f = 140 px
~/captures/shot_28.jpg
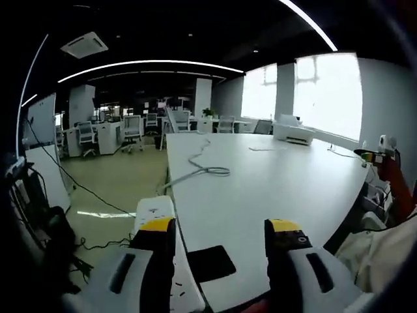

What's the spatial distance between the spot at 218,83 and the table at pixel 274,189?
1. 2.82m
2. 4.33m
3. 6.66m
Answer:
3
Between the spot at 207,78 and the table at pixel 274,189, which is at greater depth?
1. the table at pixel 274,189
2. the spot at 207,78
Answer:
2
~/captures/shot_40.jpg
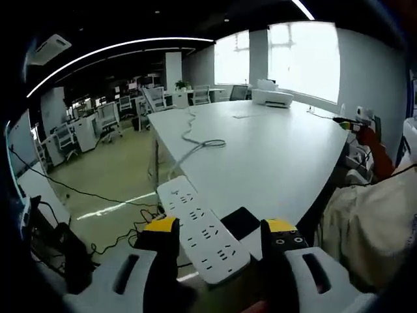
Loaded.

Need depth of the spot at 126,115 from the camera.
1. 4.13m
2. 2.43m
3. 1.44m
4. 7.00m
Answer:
1
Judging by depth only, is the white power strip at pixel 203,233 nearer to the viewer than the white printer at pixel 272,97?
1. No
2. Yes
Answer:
2
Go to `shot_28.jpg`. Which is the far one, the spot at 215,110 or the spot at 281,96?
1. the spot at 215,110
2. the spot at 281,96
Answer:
1
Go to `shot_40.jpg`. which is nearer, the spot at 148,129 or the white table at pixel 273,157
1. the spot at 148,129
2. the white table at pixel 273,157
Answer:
2
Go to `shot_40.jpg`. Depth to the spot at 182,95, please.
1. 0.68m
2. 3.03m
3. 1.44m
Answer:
2
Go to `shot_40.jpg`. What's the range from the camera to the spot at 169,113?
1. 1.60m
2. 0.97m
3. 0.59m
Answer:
2
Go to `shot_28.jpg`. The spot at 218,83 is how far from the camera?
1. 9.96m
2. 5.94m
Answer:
2
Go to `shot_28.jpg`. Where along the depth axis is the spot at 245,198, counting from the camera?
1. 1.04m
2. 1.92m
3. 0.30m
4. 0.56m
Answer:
3
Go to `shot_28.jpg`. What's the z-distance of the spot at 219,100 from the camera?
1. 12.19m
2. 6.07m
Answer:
2
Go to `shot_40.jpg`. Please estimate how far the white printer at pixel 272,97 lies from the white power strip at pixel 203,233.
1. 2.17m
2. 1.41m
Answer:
2
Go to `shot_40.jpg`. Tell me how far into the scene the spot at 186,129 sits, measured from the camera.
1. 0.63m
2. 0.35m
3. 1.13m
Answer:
1
